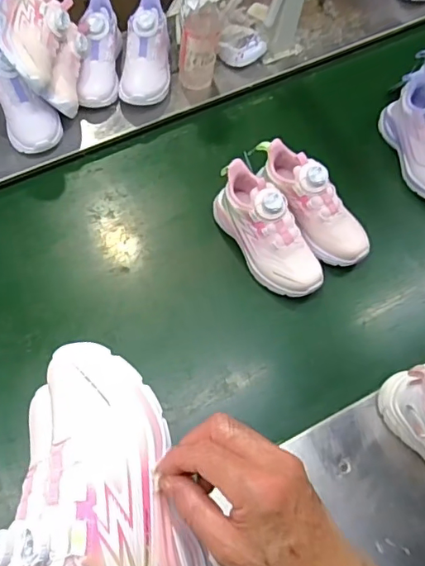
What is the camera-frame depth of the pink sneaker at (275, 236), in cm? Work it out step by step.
Edges: (227, 166), (313, 292)
Actual size across the line of sight ≈ 22.6 cm
Apparent size = √((313 − 227)² + (292 − 166)²) = 153 px
Focal length ≈ 510 px
Depth = focal length × actual size ÷ apparent size = 510 × 22.6 ÷ 153 = 75.3 cm
